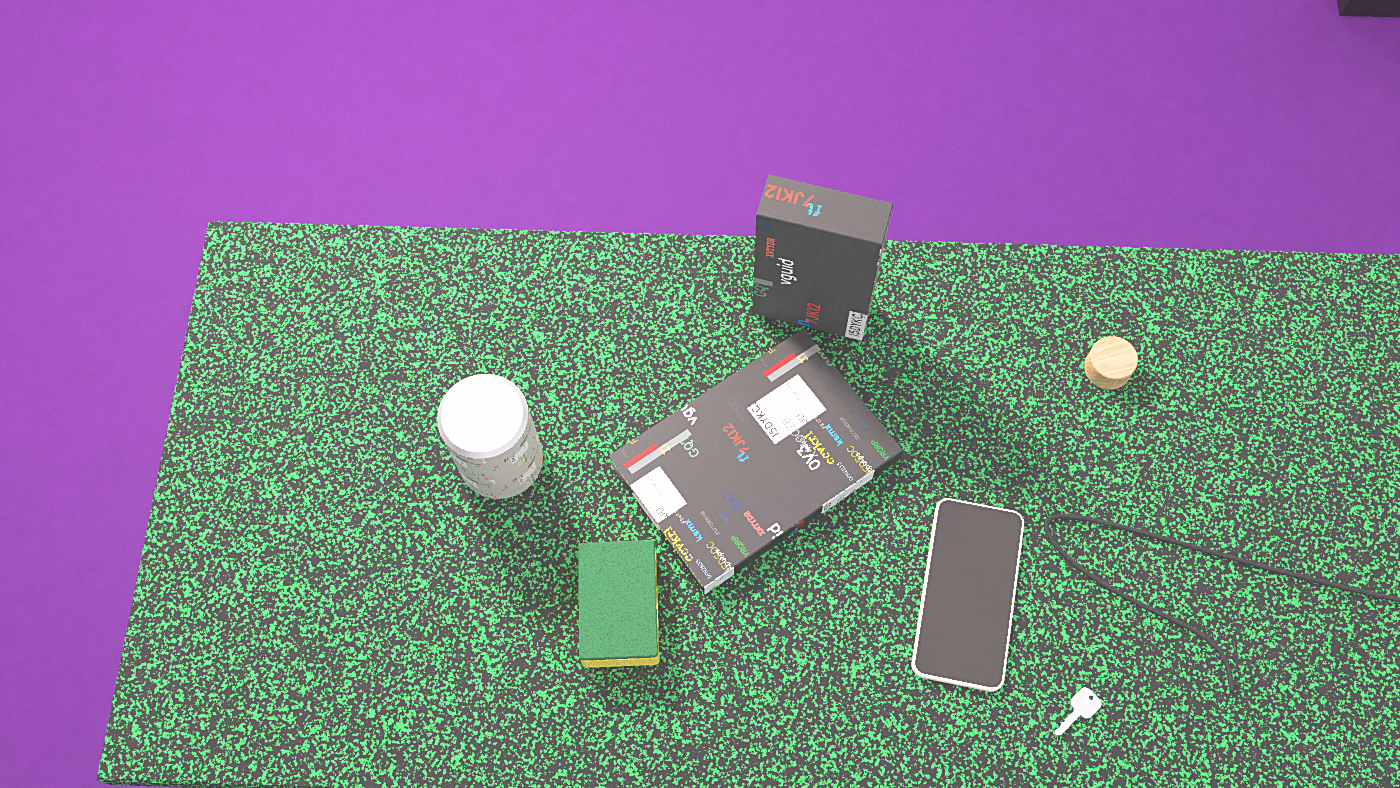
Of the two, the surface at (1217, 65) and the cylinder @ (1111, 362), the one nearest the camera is the cylinder @ (1111, 362).
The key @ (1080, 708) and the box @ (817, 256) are 42.6 cm apart.
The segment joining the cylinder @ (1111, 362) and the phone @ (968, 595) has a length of 24.8 cm.
